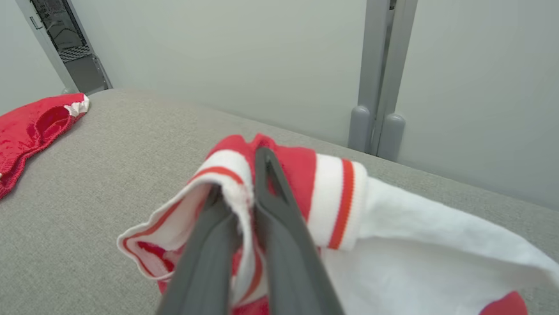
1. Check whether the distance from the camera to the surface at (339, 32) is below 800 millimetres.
Yes.
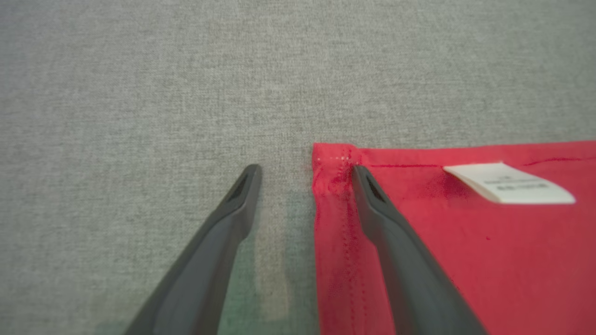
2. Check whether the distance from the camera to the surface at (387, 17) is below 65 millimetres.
No.
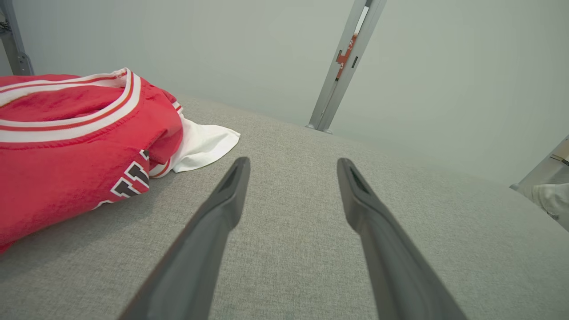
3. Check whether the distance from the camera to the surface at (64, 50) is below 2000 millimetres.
Yes.
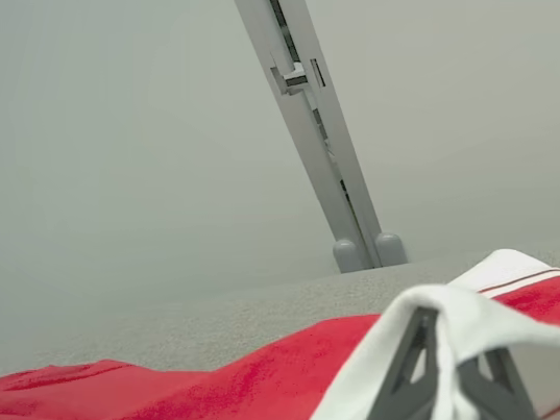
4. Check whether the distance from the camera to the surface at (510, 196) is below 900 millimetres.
Yes.
